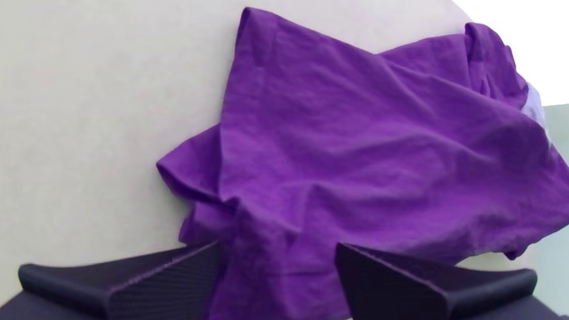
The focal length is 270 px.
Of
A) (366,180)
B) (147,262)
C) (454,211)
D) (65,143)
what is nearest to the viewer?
(147,262)

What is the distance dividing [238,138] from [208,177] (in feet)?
0.10

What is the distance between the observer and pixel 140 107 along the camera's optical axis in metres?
0.14

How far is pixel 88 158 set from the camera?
0.13 meters

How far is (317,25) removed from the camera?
0.640 ft

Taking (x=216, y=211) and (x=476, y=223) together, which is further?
(x=476, y=223)

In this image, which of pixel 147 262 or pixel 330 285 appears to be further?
pixel 330 285

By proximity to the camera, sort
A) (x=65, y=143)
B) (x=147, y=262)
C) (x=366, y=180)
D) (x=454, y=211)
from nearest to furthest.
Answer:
(x=147, y=262) < (x=65, y=143) < (x=366, y=180) < (x=454, y=211)

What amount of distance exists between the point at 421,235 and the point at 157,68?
21.4 cm

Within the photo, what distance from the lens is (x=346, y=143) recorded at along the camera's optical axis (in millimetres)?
177

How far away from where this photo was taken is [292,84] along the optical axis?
17.3cm

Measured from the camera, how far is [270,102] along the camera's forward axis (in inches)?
6.60

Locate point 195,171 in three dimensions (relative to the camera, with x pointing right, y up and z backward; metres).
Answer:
(-0.051, -0.006, -0.146)

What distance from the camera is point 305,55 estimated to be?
0.17 meters

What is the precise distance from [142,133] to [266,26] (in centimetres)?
10.5

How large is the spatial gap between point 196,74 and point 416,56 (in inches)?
7.94

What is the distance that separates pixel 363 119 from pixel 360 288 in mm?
135

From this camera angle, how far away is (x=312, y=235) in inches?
5.89

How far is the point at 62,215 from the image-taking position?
0.12 meters

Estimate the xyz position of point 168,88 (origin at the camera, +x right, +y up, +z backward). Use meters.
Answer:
(-0.071, 0.046, -0.149)

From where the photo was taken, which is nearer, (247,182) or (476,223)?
(247,182)

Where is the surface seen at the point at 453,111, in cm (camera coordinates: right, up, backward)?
(16.0, 4.9, -21.4)
